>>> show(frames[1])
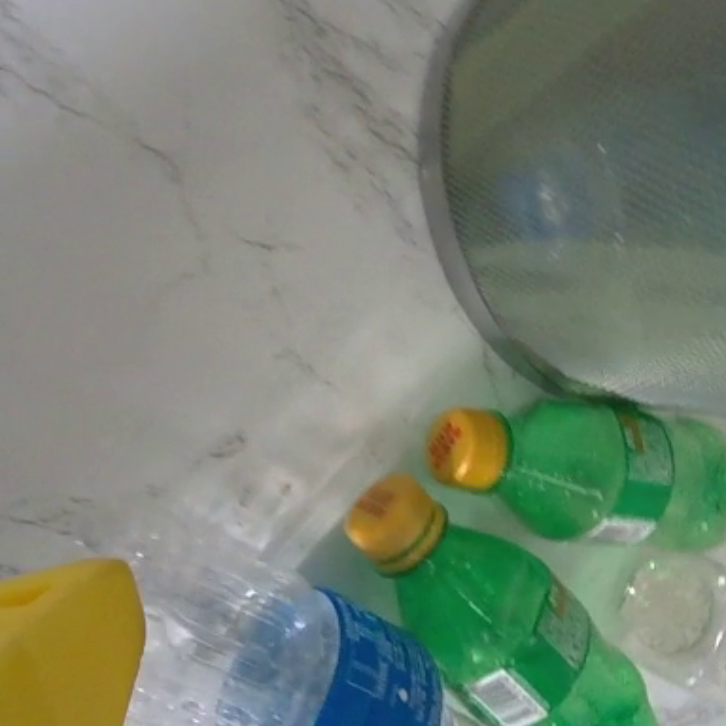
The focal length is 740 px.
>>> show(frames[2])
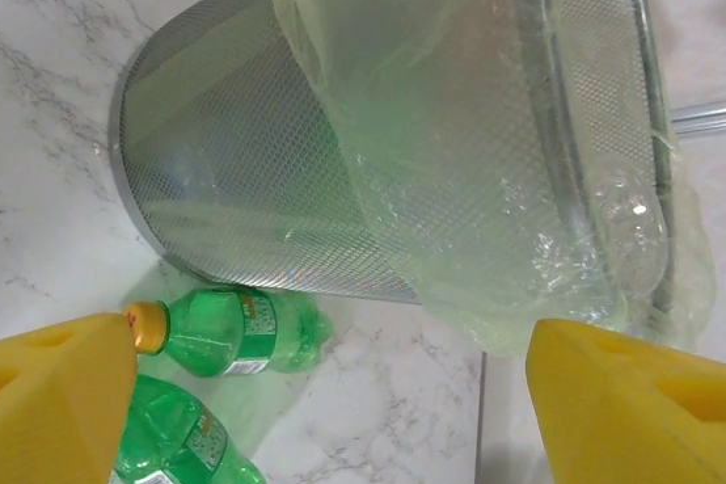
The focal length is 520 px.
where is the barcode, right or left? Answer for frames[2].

Left.

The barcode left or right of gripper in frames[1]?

Right.

